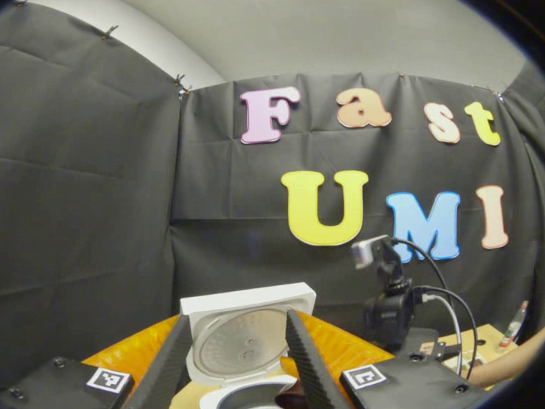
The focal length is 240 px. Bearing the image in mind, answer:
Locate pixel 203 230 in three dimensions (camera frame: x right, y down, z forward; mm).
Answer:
(-305, 131, 1008)

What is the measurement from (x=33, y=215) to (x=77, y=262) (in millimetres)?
235

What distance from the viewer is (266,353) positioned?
16.44 inches

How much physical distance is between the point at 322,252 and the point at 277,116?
0.739 m

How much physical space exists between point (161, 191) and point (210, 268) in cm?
45.4

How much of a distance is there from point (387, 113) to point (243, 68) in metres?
2.171

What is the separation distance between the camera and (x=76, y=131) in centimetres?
56.2

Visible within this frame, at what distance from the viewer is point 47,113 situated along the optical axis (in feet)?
1.429

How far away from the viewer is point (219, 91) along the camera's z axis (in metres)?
1.169

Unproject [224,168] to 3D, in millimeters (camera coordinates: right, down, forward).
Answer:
(-222, -193, 1071)

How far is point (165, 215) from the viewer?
0.988 m

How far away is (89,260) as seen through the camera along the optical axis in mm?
589

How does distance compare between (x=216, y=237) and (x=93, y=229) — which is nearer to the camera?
(x=93, y=229)

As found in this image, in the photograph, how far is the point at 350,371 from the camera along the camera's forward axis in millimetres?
70

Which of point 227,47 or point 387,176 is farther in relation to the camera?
point 227,47

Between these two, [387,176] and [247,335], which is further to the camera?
[387,176]

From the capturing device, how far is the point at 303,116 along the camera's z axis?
1060 millimetres

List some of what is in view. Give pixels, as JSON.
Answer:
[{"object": "wooden spoon", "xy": [293, 396]}, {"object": "forearm", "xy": [512, 362]}]
